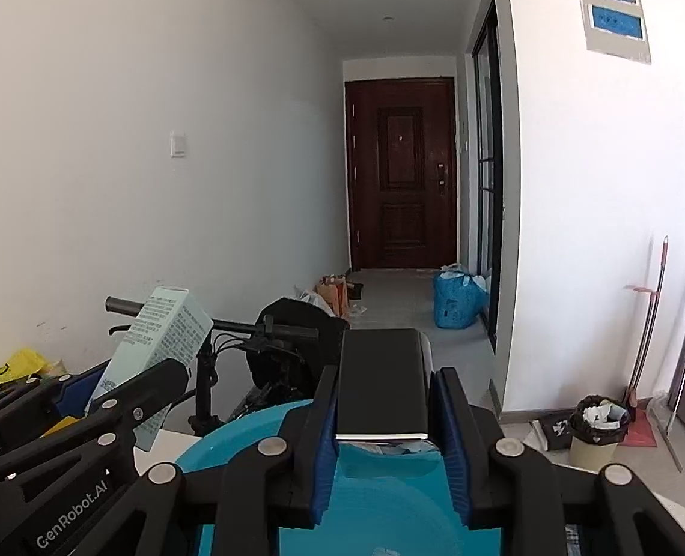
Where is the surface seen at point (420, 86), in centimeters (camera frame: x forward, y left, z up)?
(359.3, -80.2, 209.9)

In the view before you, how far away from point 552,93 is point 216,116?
1389 millimetres

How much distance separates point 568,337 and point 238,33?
2.115 meters

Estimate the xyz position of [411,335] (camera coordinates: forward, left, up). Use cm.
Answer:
(11.2, -2.1, -1.8)

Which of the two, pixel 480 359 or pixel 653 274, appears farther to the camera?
pixel 480 359

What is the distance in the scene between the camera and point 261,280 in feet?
6.682

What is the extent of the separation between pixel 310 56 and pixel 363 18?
553 mm

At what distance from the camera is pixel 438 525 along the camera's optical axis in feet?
1.016

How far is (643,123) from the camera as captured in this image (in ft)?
3.305

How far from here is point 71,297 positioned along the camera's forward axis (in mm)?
798

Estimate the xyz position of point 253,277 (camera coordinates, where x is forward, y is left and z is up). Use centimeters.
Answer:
(193.4, 47.7, 0.2)

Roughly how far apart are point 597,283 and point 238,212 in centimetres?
165.8

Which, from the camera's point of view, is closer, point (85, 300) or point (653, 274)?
point (85, 300)

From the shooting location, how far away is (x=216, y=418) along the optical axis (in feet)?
2.526

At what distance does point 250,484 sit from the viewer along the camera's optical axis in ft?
0.210

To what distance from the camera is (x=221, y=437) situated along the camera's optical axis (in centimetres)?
36.1

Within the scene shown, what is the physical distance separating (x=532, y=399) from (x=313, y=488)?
170.5 centimetres

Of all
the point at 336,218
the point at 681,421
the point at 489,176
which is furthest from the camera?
the point at 336,218

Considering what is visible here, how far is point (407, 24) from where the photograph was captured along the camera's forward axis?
8.634 feet

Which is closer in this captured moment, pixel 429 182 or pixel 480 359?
pixel 480 359

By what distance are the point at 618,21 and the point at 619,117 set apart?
44.8 centimetres

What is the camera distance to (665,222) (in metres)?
1.083

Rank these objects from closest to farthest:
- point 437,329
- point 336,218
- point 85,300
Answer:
point 85,300
point 437,329
point 336,218
